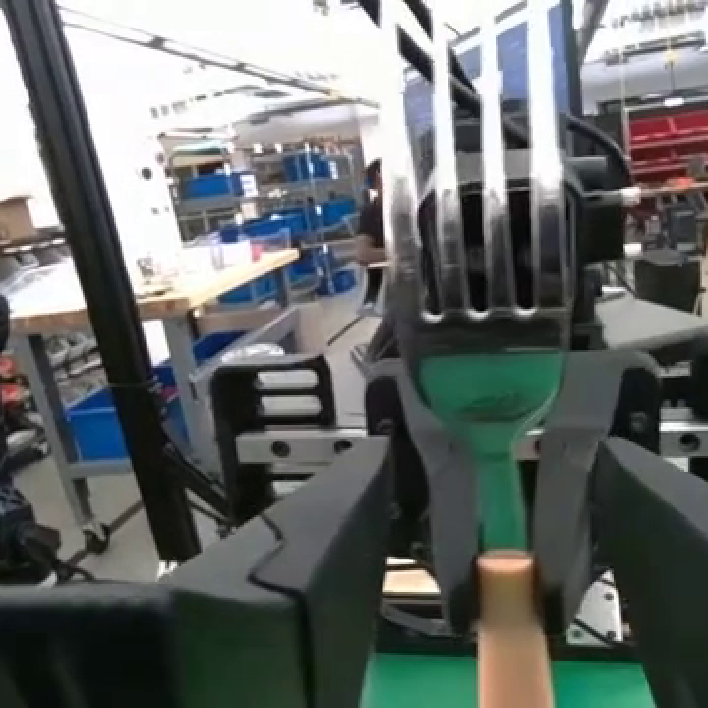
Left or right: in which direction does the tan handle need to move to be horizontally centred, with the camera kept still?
left
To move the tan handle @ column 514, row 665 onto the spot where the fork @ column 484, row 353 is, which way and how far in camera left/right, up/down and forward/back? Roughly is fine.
left by 1 centimetre, up by 6 centimetres and back by 1 centimetre
